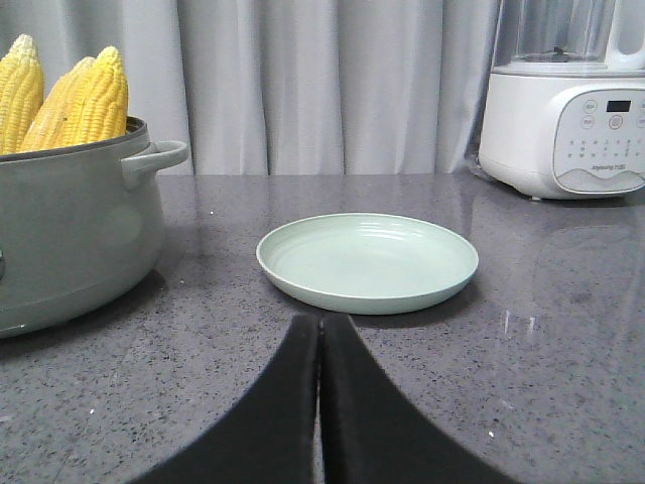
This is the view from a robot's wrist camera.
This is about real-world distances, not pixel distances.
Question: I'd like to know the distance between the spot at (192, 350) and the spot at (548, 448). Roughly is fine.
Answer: Roughly 231 mm

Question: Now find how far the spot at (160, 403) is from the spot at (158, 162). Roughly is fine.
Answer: Roughly 176 mm

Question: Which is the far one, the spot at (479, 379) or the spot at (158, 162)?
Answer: The spot at (158, 162)

